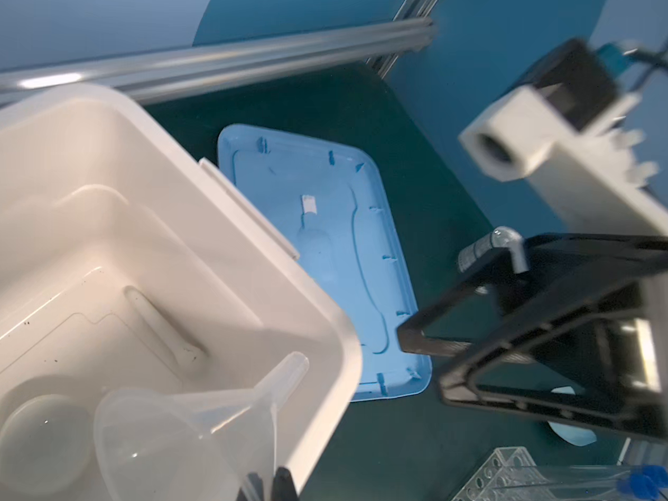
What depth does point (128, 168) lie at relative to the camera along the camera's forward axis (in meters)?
0.22

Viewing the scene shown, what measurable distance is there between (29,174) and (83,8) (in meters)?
0.20

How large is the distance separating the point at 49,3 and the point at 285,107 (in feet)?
1.02

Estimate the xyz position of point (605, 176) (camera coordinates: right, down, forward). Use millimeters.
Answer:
(104, -26, 170)

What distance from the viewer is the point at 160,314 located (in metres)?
0.31

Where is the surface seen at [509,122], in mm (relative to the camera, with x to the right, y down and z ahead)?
(69, -48, 169)

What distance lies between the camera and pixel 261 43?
1.454ft

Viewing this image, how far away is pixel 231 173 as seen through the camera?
16.75 inches

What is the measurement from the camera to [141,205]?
23.5cm

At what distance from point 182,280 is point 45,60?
9.41 inches

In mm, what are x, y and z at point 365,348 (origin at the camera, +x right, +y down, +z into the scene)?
(33, 109, 424)

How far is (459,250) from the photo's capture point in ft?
1.98

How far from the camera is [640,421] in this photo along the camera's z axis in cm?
15.2

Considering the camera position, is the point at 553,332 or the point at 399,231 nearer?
the point at 553,332

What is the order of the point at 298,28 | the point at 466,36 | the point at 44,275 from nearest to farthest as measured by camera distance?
the point at 44,275 < the point at 298,28 < the point at 466,36

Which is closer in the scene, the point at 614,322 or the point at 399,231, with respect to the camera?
the point at 614,322

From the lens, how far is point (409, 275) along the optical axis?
52.4 cm

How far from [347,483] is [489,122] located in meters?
0.32

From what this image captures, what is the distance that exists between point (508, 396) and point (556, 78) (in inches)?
4.76

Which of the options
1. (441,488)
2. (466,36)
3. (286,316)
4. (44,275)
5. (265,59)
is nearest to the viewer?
(286,316)

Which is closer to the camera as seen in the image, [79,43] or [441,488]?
[79,43]

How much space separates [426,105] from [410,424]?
0.53m

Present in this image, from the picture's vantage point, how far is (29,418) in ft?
0.73
